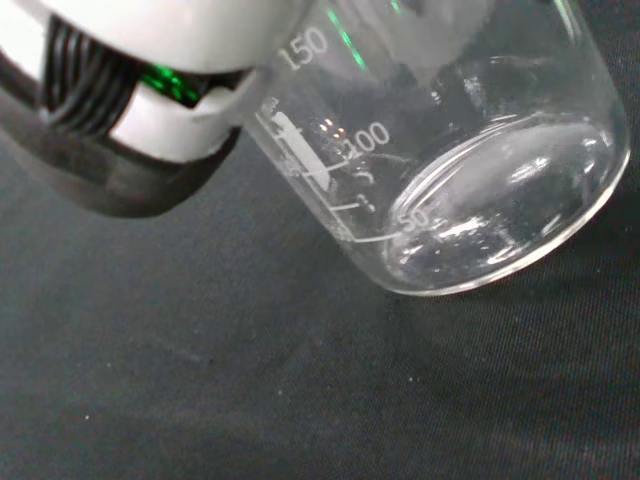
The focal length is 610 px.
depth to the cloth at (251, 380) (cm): 16.1
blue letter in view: no
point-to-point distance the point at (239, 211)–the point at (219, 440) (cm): 8.7
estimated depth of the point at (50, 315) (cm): 23.3
